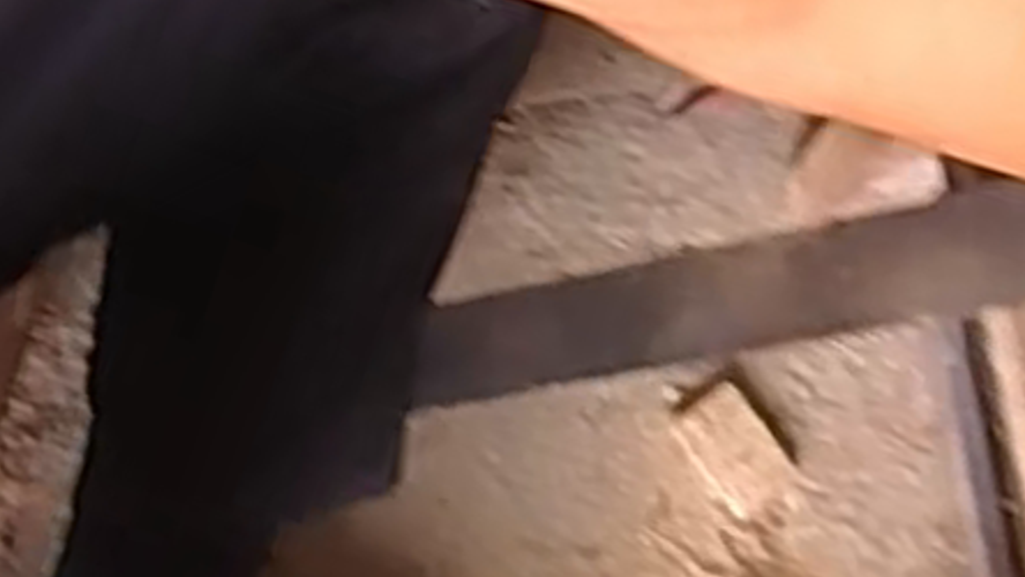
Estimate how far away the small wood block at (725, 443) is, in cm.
77.0
